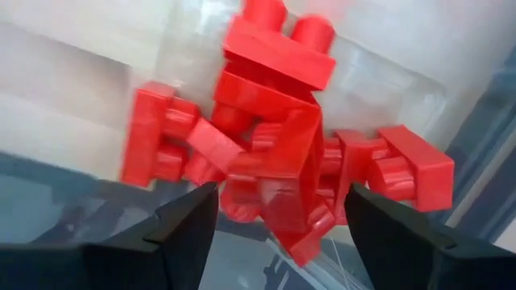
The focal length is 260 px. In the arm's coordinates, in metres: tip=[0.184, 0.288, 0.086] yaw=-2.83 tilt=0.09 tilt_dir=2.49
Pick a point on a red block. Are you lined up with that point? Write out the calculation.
Red block: at (430, 163)
Spot straight below the gripper: (281, 176)
Gap right in the image ≈ 0.084 m
Gap up in the image ≈ -0.005 m (measured in the arm's xy plane; from this camera angle, the point appears above the landing spot)
Image right, in the arm's axes = (cos(yaw), sin(yaw)) = (cos(-2.83), sin(-2.83)) = (-0.952, -0.307)
Image up, in the arm's axes = (-sin(yaw), cos(yaw)) = (0.307, -0.952)
Move = gap right × image right + gap up × image up = 0.084 × (-0.952, -0.307) + (-0.005) × (0.307, -0.952) = (-0.082, -0.021) m
Goal = tip + move = (0.184, 0.288) + (-0.082, -0.021) = (0.102, 0.267) m
Distance to move = √((-0.082)² + (-0.021)²) = 0.085 m
Lined up (within 0.02 m)? 0.085 ≥ 0.02, so no
